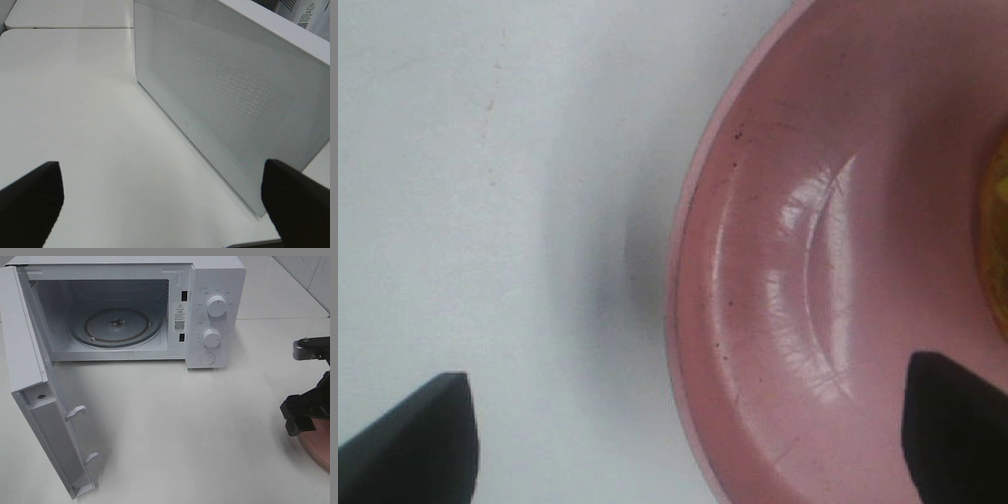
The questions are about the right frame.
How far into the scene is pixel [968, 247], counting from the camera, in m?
0.185 m, roughly.
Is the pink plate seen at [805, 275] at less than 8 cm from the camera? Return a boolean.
False
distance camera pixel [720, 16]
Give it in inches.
Looks like 7.2 in.
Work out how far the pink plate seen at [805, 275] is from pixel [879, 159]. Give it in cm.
Approximately 3.9 cm.
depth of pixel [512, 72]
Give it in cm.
Close to 18.2 cm.
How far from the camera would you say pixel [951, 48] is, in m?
It's 0.171 m away.
